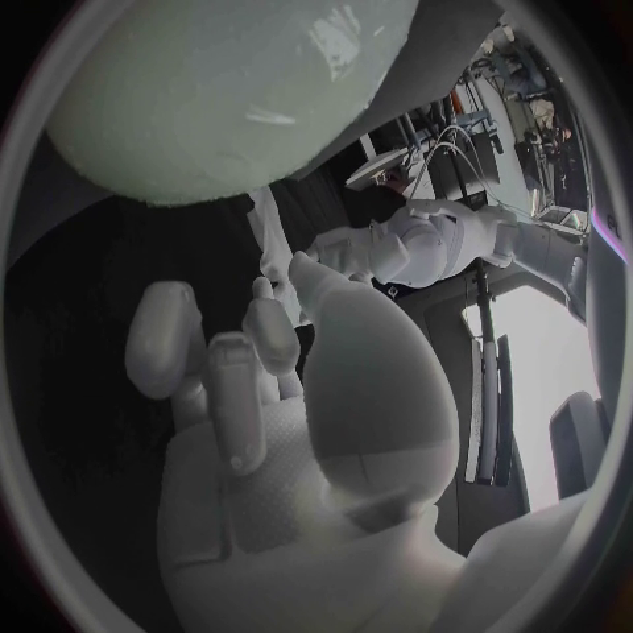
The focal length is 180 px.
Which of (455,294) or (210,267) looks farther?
(455,294)

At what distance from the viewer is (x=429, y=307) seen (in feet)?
6.95

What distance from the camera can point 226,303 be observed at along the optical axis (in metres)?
0.59

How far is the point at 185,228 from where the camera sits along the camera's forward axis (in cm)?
48.7

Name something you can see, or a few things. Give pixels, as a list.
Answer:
- balloon (224, 81)

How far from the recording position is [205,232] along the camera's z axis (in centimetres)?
55.3

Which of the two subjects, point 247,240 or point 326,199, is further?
point 326,199

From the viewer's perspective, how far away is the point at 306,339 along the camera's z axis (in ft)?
3.34

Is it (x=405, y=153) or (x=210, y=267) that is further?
(x=405, y=153)

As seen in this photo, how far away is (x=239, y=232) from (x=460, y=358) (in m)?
2.04

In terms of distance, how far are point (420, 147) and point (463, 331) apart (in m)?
1.57

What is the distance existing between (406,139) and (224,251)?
4.790ft

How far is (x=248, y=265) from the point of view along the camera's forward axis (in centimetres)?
70.7

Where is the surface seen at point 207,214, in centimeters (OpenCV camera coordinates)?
(-39.6, -31.3, 56.8)

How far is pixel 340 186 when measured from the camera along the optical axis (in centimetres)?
197.4

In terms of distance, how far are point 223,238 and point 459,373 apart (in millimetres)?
2014

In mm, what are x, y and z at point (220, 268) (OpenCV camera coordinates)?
(-333, -142, 595)

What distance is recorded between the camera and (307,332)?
40.82 inches
